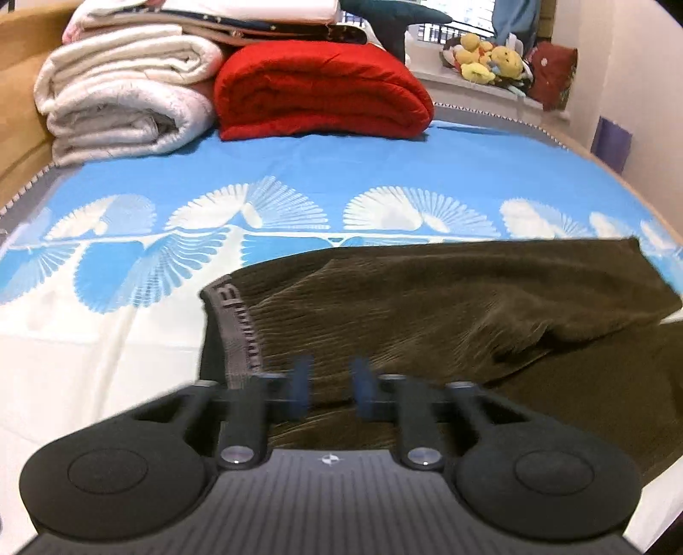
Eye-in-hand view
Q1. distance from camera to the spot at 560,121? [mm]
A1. 1138 mm

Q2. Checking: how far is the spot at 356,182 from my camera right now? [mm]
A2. 583 mm

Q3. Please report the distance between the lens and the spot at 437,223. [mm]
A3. 504 mm

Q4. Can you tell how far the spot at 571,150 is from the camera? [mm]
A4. 978 mm

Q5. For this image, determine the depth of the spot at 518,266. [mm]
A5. 400 mm

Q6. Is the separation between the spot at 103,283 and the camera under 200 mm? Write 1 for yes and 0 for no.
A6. 0

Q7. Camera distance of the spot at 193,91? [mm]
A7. 631 mm

